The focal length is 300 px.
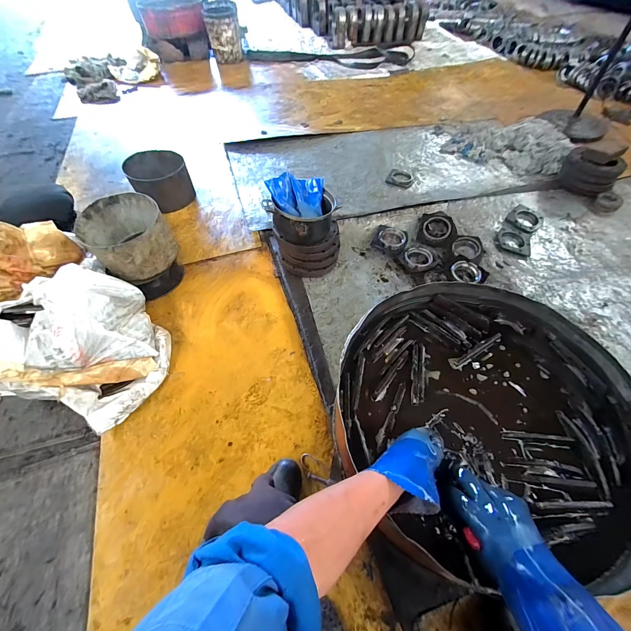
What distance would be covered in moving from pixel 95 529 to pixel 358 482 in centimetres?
81.4

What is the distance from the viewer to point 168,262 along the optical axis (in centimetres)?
119.6

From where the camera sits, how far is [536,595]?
346 mm

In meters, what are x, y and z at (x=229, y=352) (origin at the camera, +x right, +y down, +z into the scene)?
(-0.314, 0.136, 1.101)

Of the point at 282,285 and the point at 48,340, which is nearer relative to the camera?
the point at 48,340

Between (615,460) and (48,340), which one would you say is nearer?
(615,460)

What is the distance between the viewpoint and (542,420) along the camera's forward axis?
0.580 metres

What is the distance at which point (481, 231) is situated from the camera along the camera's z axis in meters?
1.538

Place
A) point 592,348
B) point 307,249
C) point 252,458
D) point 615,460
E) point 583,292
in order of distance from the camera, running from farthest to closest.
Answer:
point 583,292 → point 307,249 → point 252,458 → point 592,348 → point 615,460

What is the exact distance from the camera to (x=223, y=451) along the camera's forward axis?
89.1cm

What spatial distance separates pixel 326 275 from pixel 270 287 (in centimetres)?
24.6

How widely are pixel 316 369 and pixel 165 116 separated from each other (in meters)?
2.314

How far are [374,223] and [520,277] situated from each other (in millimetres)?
712

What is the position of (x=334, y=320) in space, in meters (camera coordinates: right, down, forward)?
(0.075, 0.021, 1.138)

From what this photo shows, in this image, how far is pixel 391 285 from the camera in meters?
1.272

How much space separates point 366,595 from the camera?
68.7cm

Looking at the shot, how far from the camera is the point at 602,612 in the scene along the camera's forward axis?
331 mm

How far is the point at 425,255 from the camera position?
1337 mm

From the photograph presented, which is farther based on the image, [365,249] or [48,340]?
[365,249]

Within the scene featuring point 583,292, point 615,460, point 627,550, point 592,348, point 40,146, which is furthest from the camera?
point 40,146

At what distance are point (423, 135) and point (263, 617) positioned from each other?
8.004 ft

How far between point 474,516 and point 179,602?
40.3 centimetres

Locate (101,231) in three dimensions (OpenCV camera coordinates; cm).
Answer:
(-82.7, -32.2, 118.5)
